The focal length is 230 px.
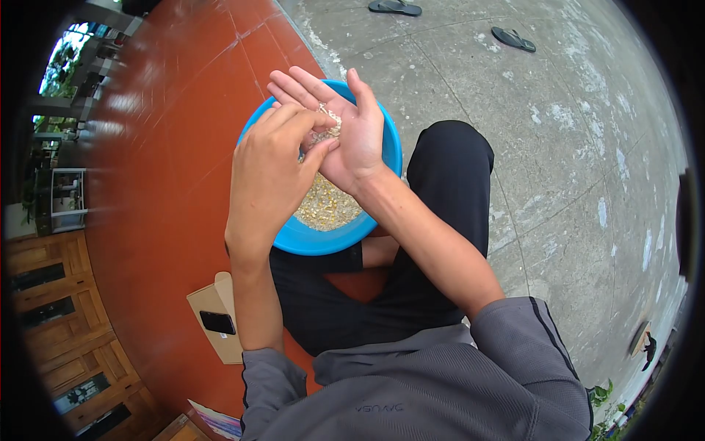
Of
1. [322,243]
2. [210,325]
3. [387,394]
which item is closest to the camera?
[387,394]

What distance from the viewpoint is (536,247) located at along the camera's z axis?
0.727 metres

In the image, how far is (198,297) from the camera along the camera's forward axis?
2.395 feet

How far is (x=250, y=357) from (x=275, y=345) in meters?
0.051

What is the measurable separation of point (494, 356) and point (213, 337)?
856 mm

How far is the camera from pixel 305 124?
0.635 ft

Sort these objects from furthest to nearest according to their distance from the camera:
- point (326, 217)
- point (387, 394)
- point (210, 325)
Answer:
point (210, 325) → point (326, 217) → point (387, 394)

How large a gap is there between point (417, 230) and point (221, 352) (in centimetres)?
82.6

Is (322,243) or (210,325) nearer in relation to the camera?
(322,243)

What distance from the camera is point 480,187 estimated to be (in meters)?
0.289

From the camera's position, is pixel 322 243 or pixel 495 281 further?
pixel 322 243

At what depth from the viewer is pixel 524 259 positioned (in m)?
0.745

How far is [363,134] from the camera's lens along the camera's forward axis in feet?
0.729

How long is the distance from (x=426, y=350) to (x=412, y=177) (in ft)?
0.942

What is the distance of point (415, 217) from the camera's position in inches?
10.47

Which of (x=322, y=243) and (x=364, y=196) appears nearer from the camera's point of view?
(x=364, y=196)

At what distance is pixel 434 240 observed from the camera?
272 millimetres

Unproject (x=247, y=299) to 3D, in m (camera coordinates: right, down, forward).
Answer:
(-0.129, 0.093, 0.254)

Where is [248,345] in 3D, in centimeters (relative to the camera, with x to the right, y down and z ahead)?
(-15.9, 18.8, 29.3)

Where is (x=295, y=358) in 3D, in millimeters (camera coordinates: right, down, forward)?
(-207, 505, 735)

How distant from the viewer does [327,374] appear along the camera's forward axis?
43.6 centimetres

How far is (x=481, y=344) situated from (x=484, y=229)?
17.9cm

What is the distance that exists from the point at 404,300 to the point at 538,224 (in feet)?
2.421
